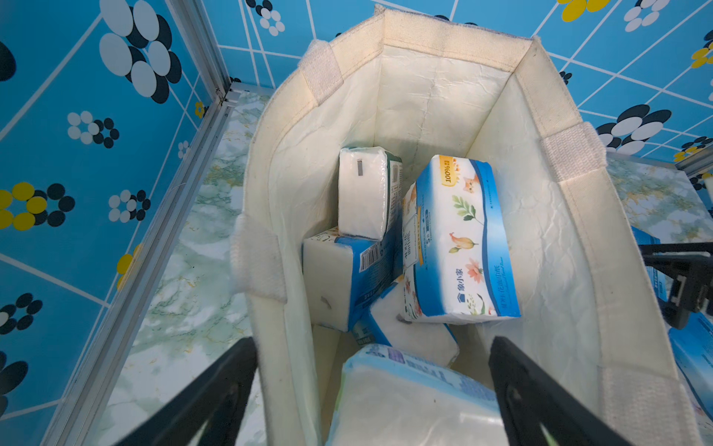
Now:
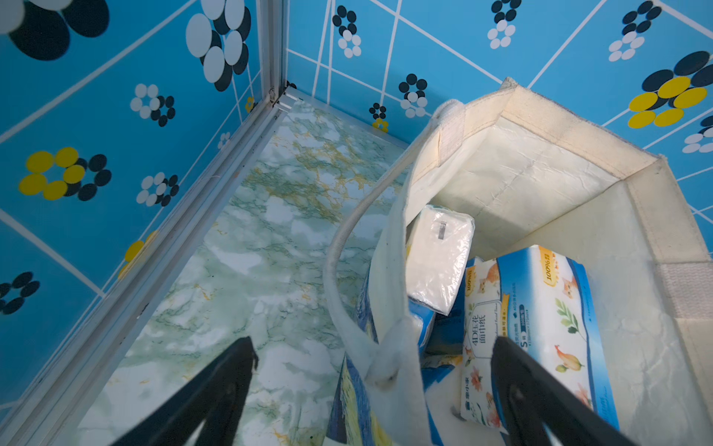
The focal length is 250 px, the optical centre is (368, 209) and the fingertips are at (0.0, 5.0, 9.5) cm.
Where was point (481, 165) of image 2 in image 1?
[394, 99]
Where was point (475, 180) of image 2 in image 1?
[397, 117]
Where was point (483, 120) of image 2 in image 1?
[363, 53]
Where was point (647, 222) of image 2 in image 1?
[533, 104]
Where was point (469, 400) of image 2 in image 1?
[406, 304]
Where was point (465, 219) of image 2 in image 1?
[377, 151]
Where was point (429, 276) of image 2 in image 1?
[359, 211]
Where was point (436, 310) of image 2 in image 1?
[372, 239]
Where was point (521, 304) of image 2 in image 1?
[426, 209]
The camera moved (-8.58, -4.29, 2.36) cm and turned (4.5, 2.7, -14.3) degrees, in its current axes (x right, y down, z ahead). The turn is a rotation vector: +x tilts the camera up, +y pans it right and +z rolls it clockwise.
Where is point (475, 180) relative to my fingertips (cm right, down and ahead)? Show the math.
Same point in image 1: (397, 117)
Lens distortion: small
Corrected for the turn = (397, 117) rotated by (-4.5, -2.7, 14.3) degrees = (403, 147)
Parallax in x = 403 − 475 = -72 px
Pixels from centre = 403 − 368 = 35 px
Depth = (focal length × move right − pixels from centre × move ahead) / parallax = (250 × (-8.58) − 35 × 2.36) / (-72) = (-2145 − 82.6) / (-72) = -2227.6 / (-72) = 30.9 cm
Right of the camera ≈ 13.1 cm
Down from the camera ≈ -3.3 cm
Offset = (right, down, depth) − fingertips = (13.1, -3.3, 30.9) − (0.0, 5.0, 9.5) = (13.1, -8.3, 21.4) cm
Between the fingers? no
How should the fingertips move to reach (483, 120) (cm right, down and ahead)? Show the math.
Same point in image 1: (363, 53)
Lens distortion: small
Corrected for the turn = (363, 53) rotated by (-4.5, -2.7, 14.3) degrees = (386, 81)
Parallax in x = 386 − 483 = -97 px
Pixels from centre = 386 − 368 = 18 px
Depth = (focal length × move right − pixels from centre × move ahead) / parallax = (250 × (-8.58) − 18 × 2.36) / (-97) = (-2145 − 42.48) / (-97) = -2187.48 / (-97) = 22.6 cm
Right of the camera ≈ 10.3 cm
Down from the camera ≈ -7.5 cm
Offset = (right, down, depth) − fingertips = (10.3, -7.5, 22.6) − (0.0, 5.0, 9.5) = (10.3, -12.5, 13.1) cm
Between the fingers? no
